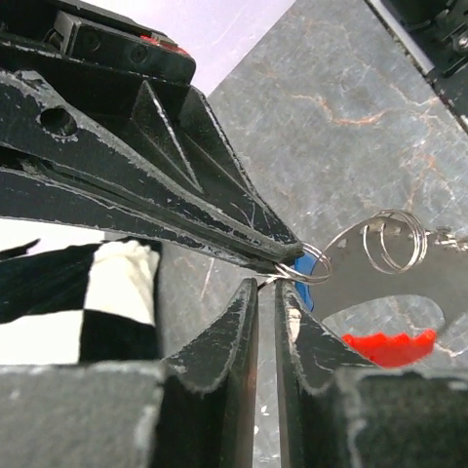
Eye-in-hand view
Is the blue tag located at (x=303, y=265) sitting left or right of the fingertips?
Hmm, right.

